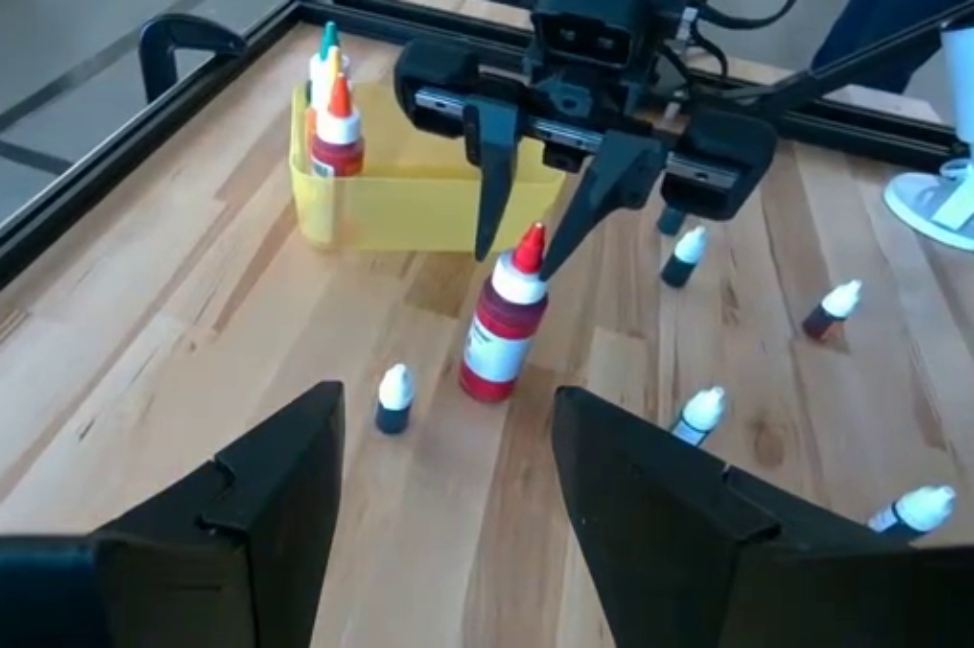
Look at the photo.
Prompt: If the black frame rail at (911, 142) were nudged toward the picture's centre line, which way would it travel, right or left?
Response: left

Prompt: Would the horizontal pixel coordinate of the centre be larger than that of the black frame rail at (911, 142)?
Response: no

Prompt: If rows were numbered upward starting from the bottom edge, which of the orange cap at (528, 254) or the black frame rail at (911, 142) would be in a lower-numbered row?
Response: the orange cap

